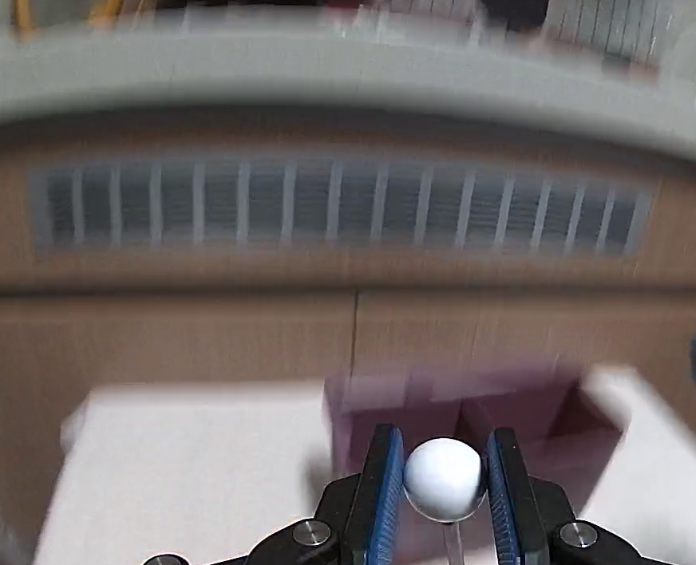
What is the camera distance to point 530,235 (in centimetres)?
42.8

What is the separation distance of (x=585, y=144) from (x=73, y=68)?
1.443 feet

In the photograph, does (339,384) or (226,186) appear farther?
(226,186)

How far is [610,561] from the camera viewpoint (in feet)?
0.191

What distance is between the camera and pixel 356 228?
41.2 cm

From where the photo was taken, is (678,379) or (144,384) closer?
(144,384)

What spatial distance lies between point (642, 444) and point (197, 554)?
40.0 cm

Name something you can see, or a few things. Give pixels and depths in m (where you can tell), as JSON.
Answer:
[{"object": "purple organizer box", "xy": [592, 422]}, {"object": "white-headed utensil", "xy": [442, 478], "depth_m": 0.102}, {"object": "white tabletop", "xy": [185, 490], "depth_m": 0.340}]

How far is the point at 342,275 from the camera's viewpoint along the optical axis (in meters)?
0.430

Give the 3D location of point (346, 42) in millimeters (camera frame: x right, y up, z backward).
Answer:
(-8, 174, -328)

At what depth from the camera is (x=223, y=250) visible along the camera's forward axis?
1.338 ft

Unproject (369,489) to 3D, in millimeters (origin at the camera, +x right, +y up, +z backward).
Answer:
(3, -40, -89)

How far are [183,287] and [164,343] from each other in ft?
0.196

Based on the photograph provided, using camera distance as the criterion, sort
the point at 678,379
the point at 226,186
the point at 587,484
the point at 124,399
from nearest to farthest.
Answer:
1. the point at 587,484
2. the point at 226,186
3. the point at 124,399
4. the point at 678,379

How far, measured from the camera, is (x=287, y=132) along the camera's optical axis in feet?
1.231

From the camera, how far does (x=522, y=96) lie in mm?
353

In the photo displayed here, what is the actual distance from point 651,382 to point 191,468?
0.532 m

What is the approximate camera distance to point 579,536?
66 mm
